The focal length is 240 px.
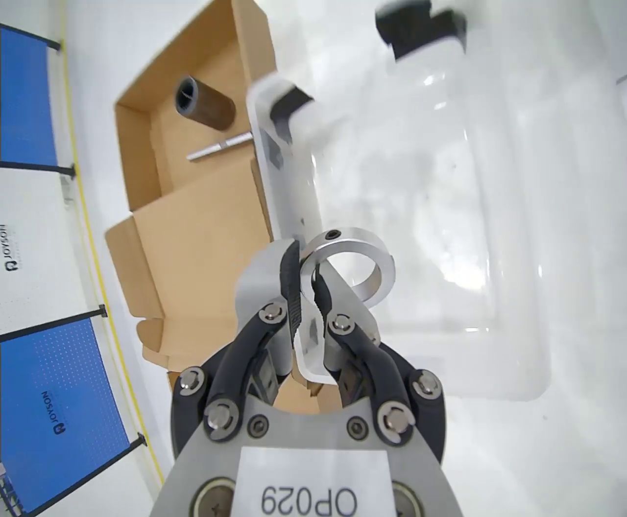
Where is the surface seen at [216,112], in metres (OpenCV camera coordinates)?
(-0.128, -0.219, 0.330)

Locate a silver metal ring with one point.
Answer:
(349,264)

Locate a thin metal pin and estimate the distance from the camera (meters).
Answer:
(220, 148), 0.365 meters

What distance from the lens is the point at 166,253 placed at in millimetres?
392

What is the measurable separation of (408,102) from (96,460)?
3.443 metres

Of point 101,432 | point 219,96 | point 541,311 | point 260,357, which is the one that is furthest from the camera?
point 101,432

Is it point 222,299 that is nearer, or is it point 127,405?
point 222,299

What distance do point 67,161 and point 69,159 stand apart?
0.027 metres

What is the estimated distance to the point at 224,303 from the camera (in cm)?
34.9

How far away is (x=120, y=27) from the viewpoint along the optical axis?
157.9 cm

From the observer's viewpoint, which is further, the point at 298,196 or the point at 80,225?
the point at 80,225

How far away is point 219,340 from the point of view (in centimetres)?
35.5

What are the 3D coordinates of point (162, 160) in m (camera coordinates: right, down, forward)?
(-0.279, -0.204, 0.450)

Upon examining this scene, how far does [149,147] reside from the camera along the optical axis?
0.454 metres

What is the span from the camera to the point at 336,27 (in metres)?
0.264

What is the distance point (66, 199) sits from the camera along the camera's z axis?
2.191 metres

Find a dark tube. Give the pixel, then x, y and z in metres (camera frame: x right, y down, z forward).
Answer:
(204,104), at (-0.135, -0.217, 0.308)

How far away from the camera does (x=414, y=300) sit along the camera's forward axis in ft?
0.864

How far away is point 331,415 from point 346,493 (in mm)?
17

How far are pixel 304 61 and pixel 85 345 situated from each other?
304.5 cm
